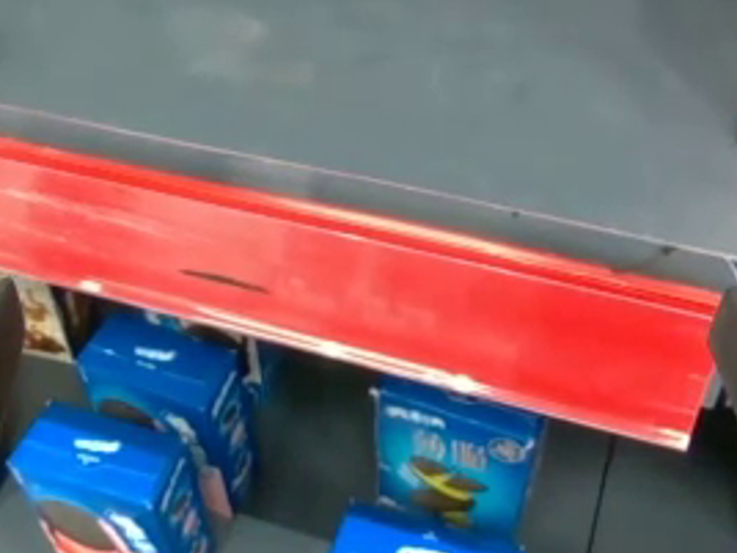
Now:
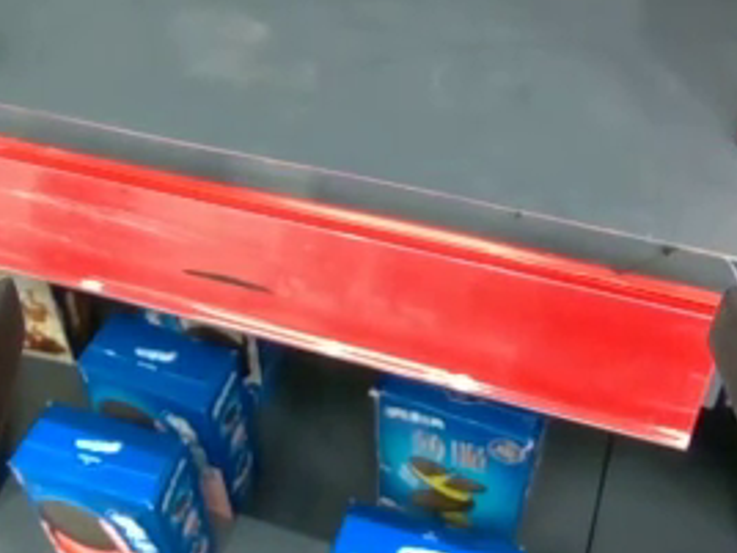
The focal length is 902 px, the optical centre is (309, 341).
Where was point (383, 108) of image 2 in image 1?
[381, 107]
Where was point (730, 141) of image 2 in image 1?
[730, 140]
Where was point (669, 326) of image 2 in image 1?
[669, 326]
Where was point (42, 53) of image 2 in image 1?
[38, 52]
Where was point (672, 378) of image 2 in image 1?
[671, 378]
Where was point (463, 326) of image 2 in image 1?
[461, 326]
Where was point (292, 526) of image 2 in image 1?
[292, 526]
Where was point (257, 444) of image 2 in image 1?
[256, 443]
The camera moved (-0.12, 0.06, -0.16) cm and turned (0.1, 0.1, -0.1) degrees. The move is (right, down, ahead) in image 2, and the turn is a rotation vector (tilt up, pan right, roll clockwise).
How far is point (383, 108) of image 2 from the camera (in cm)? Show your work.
Same point in image 1: (381, 107)
Lens distortion: small
With the camera's turn undone = (381, 107) rotated by (-0.1, -0.1, 0.1) degrees = (380, 109)
Shift in x = 380 - 383 = -3 px, too small to triangulate
Estimated depth ~ 25.5 cm
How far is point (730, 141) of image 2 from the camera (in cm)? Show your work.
Same point in image 1: (730, 140)
Lens distortion: small
With the camera's turn undone = (730, 140) rotated by (-0.1, -0.1, 0.1) degrees = (728, 143)
Shift in x = 728 - 730 = -2 px, too small to triangulate
Estimated depth ~ 23.4 cm
